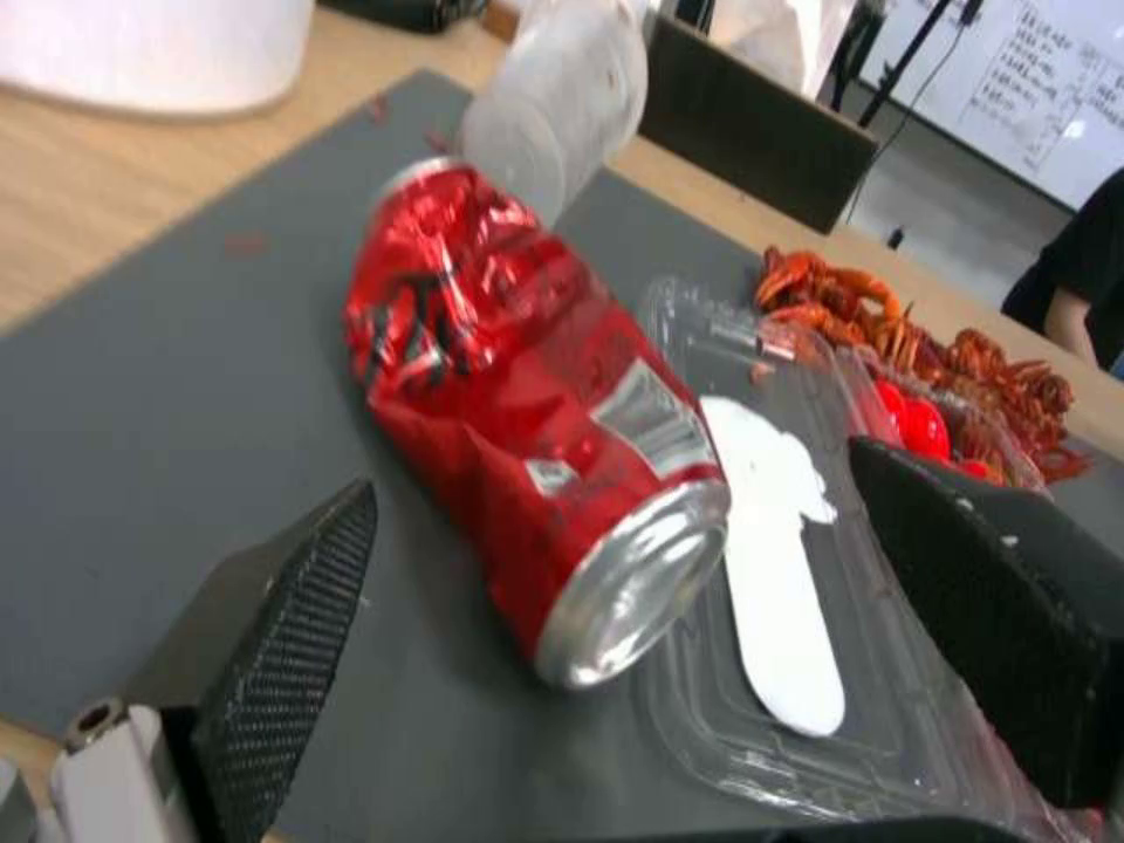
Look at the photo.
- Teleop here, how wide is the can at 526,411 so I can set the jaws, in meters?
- About 0.071 m
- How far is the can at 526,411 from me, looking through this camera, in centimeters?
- About 15.3 cm
